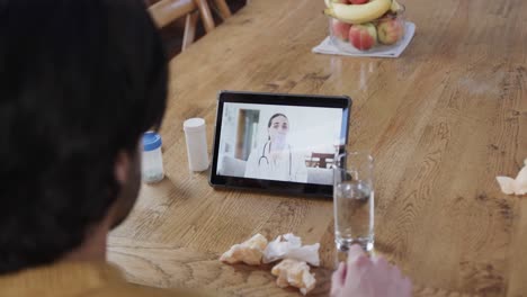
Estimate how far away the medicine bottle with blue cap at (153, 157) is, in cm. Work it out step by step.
Endpoints: (152, 130), (152, 183)
Real size ~ 10.4 cm
Size in pixels = 183 - 130 = 53 px
Focal length ~ 700 px
Distance = focal length * real size / size in pixels = 700 * 10.4 / 53 = 137.4 cm
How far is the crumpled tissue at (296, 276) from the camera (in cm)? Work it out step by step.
Endpoints: (271, 274), (314, 274)
Real size ~ 6.6 cm
Size in pixels = 314 - 271 = 43 px
Distance = focal length * real size / size in pixels = 700 * 6.6 / 43 = 107.4 cm
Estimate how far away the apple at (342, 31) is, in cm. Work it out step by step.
Endpoints: (332, 18), (348, 41)
Real size ~ 7.9 cm
Size in pixels = sqrt((348 - 332)**2 + (41 - 18)**2) = 28 px
Distance = focal length * real size / size in pixels = 700 * 7.9 / 28 = 197.5 cm
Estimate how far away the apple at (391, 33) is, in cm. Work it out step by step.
Endpoints: (377, 31), (404, 31)
Real size ~ 7.7 cm
Size in pixels = 404 - 377 = 27 px
Distance = focal length * real size / size in pixels = 700 * 7.7 / 27 = 199.6 cm
